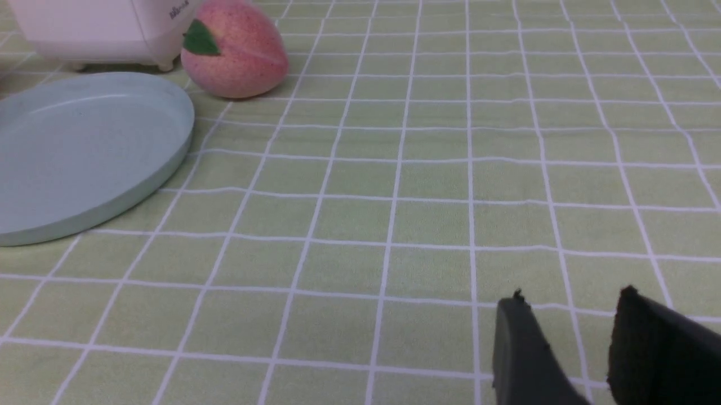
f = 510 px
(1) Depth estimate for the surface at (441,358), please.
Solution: 23.8 centimeters
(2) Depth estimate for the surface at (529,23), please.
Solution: 49.0 centimeters
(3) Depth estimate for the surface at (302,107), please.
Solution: 40.7 centimeters
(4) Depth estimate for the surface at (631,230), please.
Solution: 28.8 centimeters
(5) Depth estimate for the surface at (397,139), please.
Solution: 36.9 centimeters
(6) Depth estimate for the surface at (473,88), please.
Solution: 41.3 centimeters
